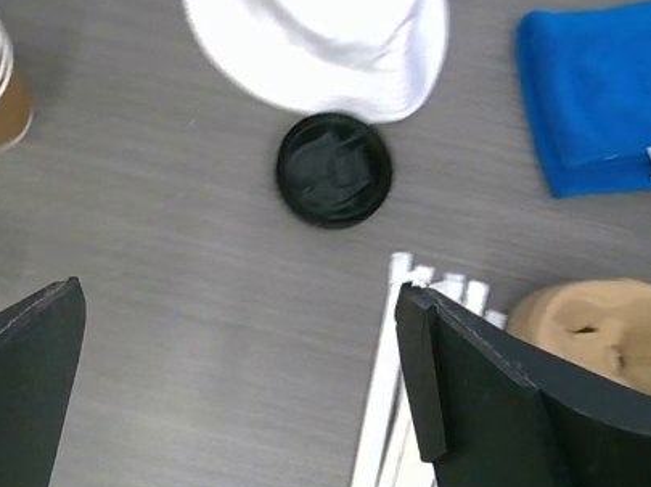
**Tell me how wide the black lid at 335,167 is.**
About 8.7 cm.

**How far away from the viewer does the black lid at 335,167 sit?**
About 49.4 cm.

